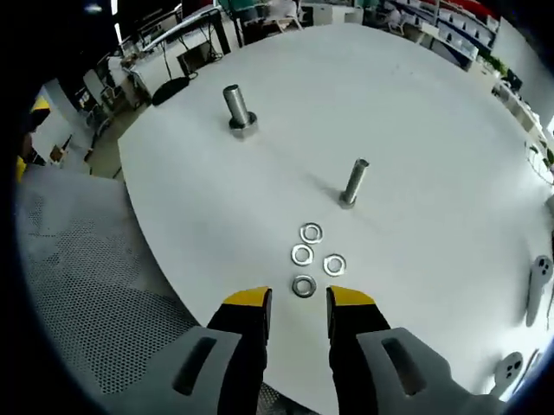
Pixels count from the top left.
Input: How far does the camera sit from the round white table at (x=415, y=130) in cm?
Output: 19.2cm
Input: farther from camera: the upright grey threaded stud at (x=353, y=182) than pixel (x=275, y=214)?
Output: no
Input: Depth to the thicker bolt at (x=236, y=110), please. Report lengths in cm.
Output: 17.3cm
Input: How far do you reckon pixel (x=204, y=217) is from the round white table at (x=415, y=130) in cm?
Output: 28.1cm
Input: Taking depth into account, what's the distance between the thicker bolt at (x=236, y=110) and the upright grey threaded stud at (x=353, y=182) in cm?
Output: 14.4cm
Input: How much distance separates the camera from pixel (x=270, y=226) in cm?
Output: 15.8cm
